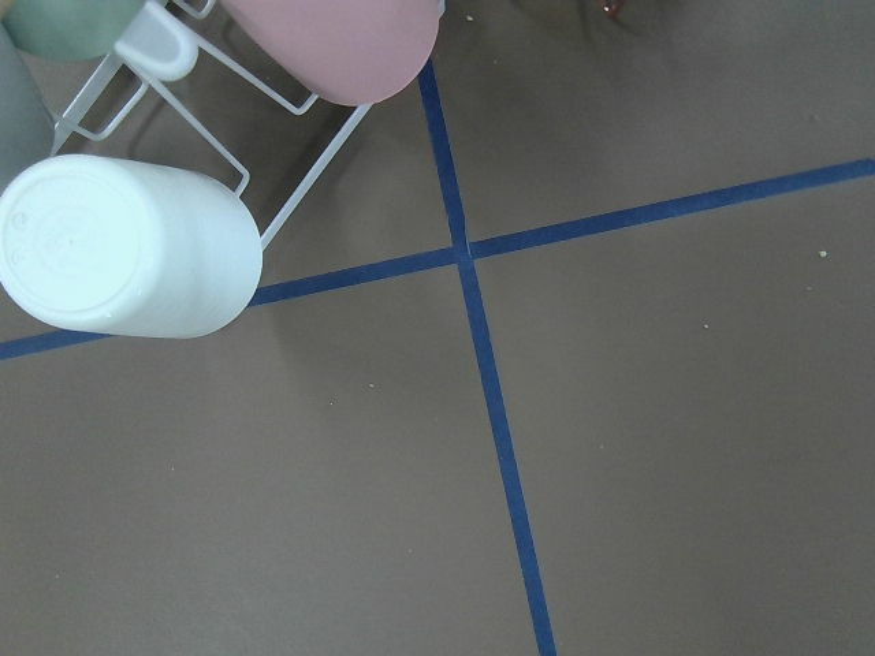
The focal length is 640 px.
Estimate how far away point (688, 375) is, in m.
0.360
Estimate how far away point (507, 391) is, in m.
0.363
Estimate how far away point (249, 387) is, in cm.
36.7
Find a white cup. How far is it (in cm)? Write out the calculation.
Pixel: (119, 246)
Endpoints: (119, 333), (138, 163)
Span in the image = √((138 - 119)² + (333 - 163)²) = 171 px
Real span ≈ 5.8 cm
Distance = focal length × real span / span in the image = 640 × 5.8 / 171 = 21.7 cm
